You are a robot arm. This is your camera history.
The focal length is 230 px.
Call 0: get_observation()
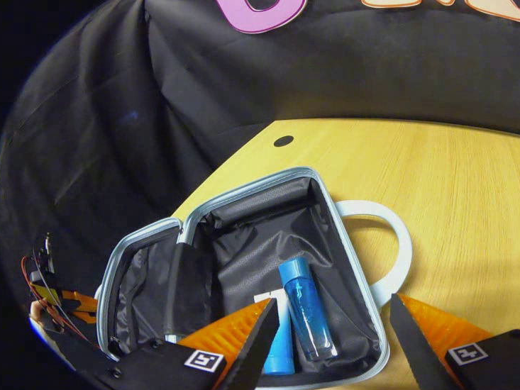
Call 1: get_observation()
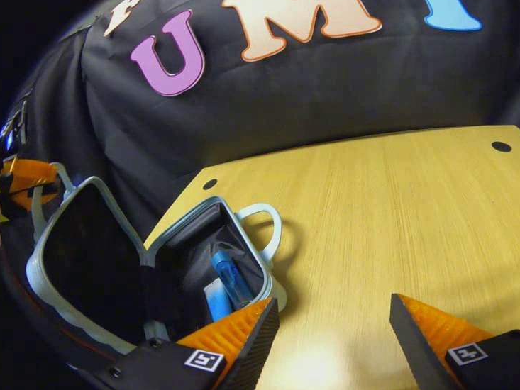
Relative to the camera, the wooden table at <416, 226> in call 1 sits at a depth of 29.6cm.
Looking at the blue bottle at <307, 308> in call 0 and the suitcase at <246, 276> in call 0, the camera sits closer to the blue bottle.
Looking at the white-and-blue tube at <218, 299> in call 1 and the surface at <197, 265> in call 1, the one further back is the surface at <197, 265> in call 1.
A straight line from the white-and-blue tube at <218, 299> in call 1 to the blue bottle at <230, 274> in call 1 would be 5.2cm long.
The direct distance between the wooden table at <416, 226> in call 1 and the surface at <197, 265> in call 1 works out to 41.5cm.
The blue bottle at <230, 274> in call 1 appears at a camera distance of 35.3cm.
